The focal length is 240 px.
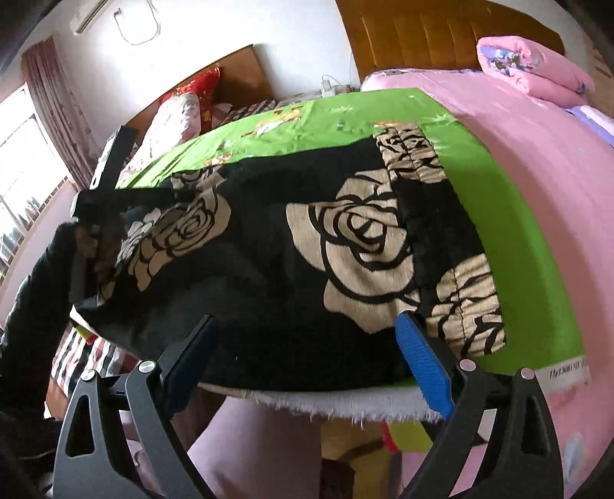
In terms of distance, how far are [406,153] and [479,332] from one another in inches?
4.90

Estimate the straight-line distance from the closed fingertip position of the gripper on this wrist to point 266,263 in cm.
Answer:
4.8

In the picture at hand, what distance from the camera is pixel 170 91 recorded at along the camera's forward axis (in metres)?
1.282

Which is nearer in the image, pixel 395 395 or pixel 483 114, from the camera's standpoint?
pixel 395 395

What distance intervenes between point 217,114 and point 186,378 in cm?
165.3

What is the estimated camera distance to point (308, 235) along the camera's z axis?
0.146 metres

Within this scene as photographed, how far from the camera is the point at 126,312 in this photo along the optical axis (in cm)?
17.4

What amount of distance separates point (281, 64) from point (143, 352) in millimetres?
1692

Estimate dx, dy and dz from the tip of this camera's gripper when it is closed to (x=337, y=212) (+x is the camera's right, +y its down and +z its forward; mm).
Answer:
(17, -63, 18)

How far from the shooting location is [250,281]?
0.148 meters

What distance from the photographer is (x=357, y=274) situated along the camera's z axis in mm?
122

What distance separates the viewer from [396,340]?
0.104 metres

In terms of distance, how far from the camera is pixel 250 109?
1.319m

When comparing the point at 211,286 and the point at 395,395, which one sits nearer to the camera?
the point at 395,395

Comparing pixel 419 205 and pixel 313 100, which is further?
pixel 313 100

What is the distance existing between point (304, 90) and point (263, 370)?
1.691 m

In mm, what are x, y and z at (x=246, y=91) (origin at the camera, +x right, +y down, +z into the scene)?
(-433, -1136, 1336)

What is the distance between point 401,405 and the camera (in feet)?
0.292

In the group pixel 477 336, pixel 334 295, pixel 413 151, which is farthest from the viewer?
pixel 413 151

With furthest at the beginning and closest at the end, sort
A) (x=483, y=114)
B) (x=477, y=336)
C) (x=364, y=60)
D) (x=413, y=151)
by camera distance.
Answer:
1. (x=364, y=60)
2. (x=483, y=114)
3. (x=413, y=151)
4. (x=477, y=336)

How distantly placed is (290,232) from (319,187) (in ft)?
0.151

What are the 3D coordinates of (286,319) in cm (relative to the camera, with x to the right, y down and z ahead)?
(-1.2, 3.5, 12.4)

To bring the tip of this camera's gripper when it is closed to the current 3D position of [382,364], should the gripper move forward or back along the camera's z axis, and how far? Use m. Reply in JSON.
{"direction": "back", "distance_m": 0.029}

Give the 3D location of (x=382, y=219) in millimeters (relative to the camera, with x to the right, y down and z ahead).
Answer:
(43, -20, 134)

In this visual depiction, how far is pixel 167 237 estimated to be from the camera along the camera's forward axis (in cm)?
22.6

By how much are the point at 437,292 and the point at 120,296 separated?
27.8cm

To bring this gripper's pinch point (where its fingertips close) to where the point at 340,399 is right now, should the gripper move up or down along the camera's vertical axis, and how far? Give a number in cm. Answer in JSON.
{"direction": "down", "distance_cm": 3.3}
